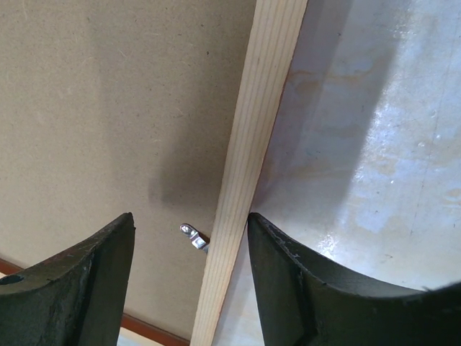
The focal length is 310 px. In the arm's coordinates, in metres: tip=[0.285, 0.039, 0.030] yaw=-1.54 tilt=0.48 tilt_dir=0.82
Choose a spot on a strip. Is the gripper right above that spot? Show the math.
Strip: pixel (278, 14)
Spot straight below the gripper: (199, 204)
Error right in the image ~ 0.030 m
Error up in the image ~ 0.088 m
Image right, in the arm's axes = (cos(yaw), sin(yaw)) = (cos(-1.54), sin(-1.54)) = (0.031, -1.000)
Image up, in the arm's axes = (-sin(yaw), cos(yaw)) = (1.000, 0.031)
Move = error right * image right + error up * image up = 0.030 * (0.031, -1.000) + 0.088 * (1.000, 0.031) = (0.089, -0.027) m
New position = tip + move = (0.285, 0.039) + (0.089, -0.027) = (0.374, 0.012) m
Length of the move = sqrt(0.089**2 + (-0.027)**2) = 0.093 m
Lined up (within 0.02 m)? 0.093 >= 0.02, so no
